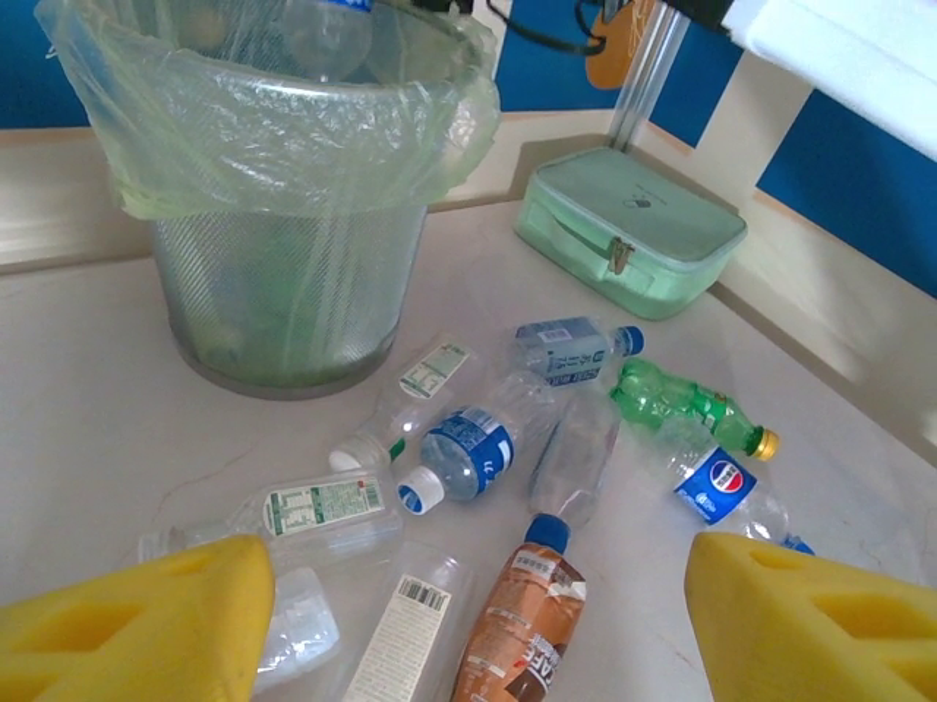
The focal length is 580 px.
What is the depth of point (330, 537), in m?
0.366
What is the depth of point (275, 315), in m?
0.435
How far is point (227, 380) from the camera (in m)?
0.494
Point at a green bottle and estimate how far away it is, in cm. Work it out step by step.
Pixel: (649, 394)
Edges: (618, 382), (775, 451)
Span in the image = √((775 − 618)² + (451 − 382)²) = 171 px
Physical span ≈ 15.8 cm
Distance from the camera = focal length × physical span / span in the image = 580 × 15.8 / 171 = 53.6 cm
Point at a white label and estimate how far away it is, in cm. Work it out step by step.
Pixel: (391, 664)
Edges: (374, 636), (425, 660)
Span in the image = √((425 − 374)² + (660 − 636)²) = 56 px
Physical span ≈ 3.2 cm
Distance from the camera = focal length × physical span / span in the image = 580 × 3.2 / 56 = 33.1 cm
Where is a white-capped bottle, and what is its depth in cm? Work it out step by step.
Pixel: (476, 442)
Edges: (451, 414), (499, 475)
Span in the image = √((499 − 451)² + (475 − 414)²) = 78 px
Physical span ≈ 6.0 cm
Distance from the camera = focal length × physical span / span in the image = 580 × 6.0 / 78 = 44.6 cm
